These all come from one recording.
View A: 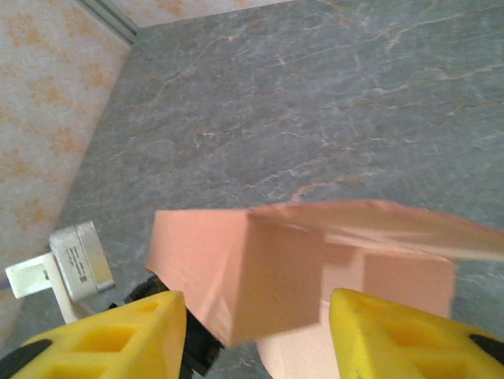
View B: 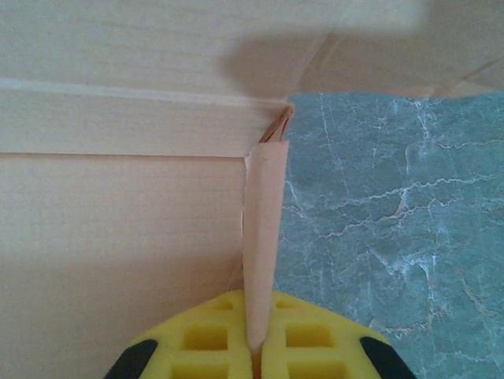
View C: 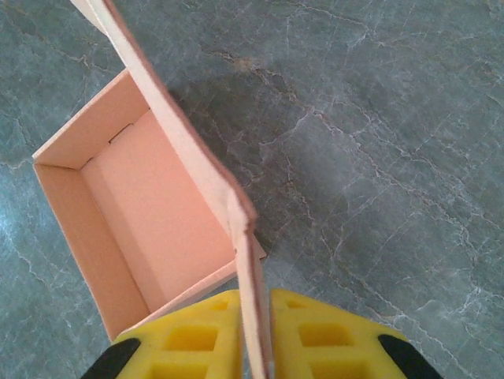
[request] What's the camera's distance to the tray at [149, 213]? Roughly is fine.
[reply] 23 cm.
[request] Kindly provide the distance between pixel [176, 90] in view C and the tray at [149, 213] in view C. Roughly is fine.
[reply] 10 cm.
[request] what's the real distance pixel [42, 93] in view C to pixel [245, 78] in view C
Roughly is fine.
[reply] 20 cm.
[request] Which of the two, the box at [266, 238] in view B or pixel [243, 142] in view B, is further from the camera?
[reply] Pixel [243, 142] in view B.
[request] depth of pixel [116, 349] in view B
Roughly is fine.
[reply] 9 cm.
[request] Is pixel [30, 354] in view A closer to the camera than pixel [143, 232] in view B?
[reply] Yes.
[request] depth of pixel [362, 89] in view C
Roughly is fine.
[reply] 20 cm.
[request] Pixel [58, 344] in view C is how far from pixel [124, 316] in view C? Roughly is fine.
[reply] 10 cm.
